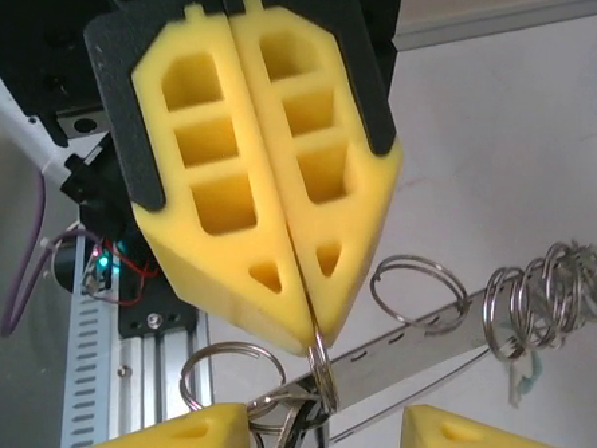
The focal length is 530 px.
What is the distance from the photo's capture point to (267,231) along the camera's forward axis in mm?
91

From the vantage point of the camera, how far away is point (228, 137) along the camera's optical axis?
0.098m

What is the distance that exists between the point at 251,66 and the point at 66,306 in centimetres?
47.1

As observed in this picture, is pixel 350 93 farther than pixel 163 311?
No

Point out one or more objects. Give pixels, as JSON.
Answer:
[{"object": "keyring", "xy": [446, 322]}, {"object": "small split ring", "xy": [321, 368]}]

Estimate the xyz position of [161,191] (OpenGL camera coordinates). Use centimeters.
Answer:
(-2.3, 0.6, -9.1)

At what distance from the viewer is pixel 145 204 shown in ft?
0.296

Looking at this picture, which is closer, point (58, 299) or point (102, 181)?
point (102, 181)

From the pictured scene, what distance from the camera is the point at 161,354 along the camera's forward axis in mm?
464

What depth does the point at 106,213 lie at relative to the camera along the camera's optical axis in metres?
0.407

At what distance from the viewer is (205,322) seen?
476 millimetres

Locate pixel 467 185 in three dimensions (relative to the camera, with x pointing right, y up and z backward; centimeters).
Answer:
(17.0, 3.8, -52.4)

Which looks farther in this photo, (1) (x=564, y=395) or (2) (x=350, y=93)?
(1) (x=564, y=395)

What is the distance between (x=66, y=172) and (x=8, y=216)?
22.5 centimetres

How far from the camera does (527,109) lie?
57.0cm

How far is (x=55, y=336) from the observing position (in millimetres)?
488

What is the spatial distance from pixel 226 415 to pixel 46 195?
56.3 cm

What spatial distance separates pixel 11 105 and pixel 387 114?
35.4cm
